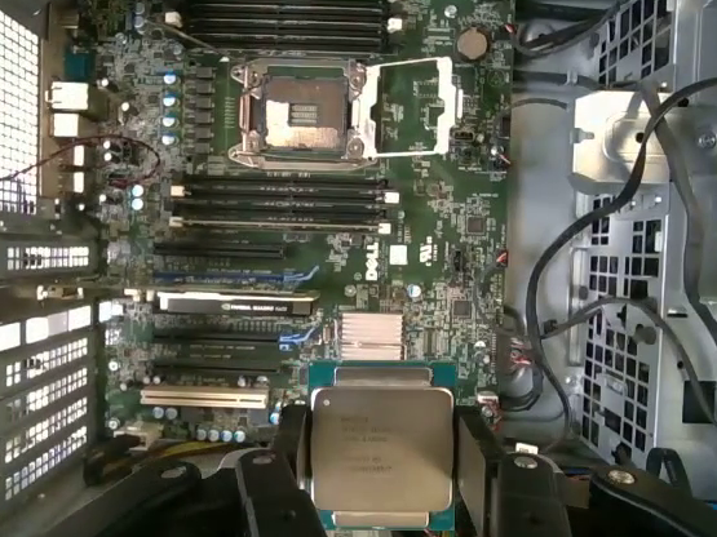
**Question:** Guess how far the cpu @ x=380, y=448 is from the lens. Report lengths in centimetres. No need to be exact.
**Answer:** 15 cm.

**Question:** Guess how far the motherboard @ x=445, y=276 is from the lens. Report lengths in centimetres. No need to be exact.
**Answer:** 36 cm.

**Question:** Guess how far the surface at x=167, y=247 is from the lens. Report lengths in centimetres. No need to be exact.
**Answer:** 35 cm.

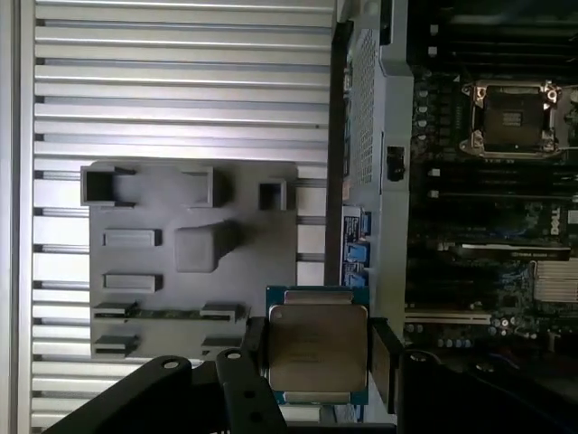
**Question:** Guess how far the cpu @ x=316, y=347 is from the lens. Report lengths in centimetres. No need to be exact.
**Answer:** 15 cm.

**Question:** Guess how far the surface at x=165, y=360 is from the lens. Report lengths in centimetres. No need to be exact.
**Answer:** 10 cm.

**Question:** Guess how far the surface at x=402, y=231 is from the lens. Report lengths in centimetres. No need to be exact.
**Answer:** 21 cm.

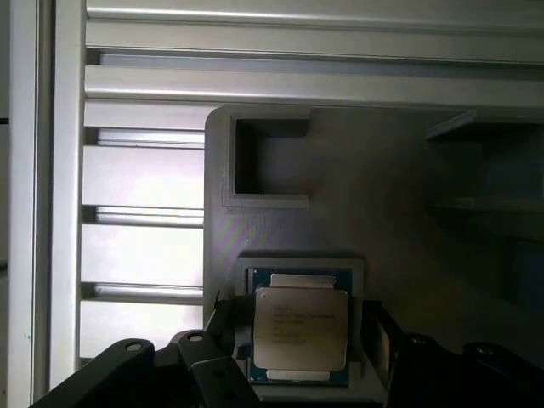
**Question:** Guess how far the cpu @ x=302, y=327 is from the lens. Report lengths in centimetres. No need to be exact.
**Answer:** 15 cm.

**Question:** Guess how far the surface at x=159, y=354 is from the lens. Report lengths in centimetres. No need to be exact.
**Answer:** 10 cm.

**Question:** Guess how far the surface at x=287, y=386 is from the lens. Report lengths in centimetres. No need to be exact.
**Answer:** 15 cm.

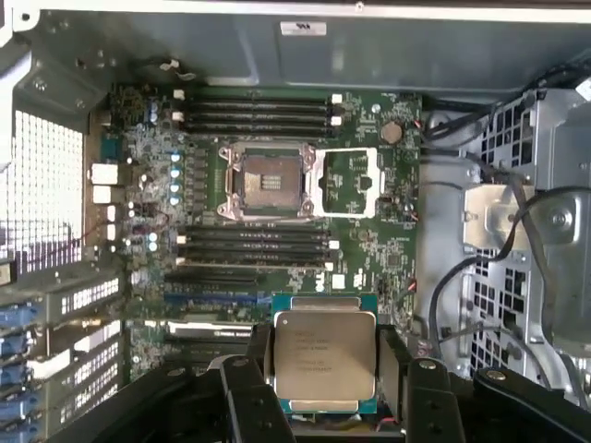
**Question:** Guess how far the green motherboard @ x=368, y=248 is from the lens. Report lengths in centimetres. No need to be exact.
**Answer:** 36 cm.

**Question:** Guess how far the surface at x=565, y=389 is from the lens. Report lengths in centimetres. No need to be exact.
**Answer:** 28 cm.

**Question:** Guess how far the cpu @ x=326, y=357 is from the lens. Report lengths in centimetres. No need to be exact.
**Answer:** 15 cm.

